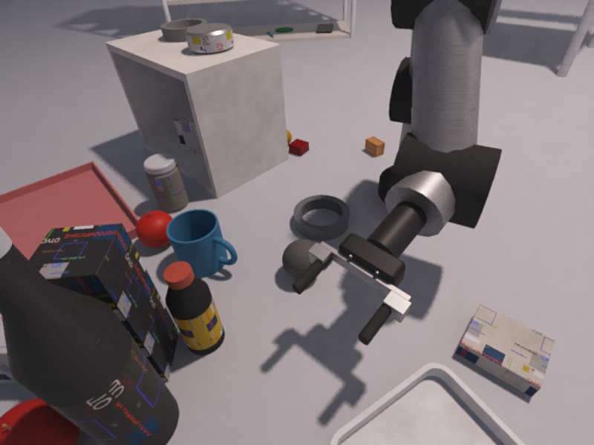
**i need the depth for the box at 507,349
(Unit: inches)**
16.2 inches.

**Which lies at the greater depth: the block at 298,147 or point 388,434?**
The block at 298,147.

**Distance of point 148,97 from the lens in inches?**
32.6 inches.

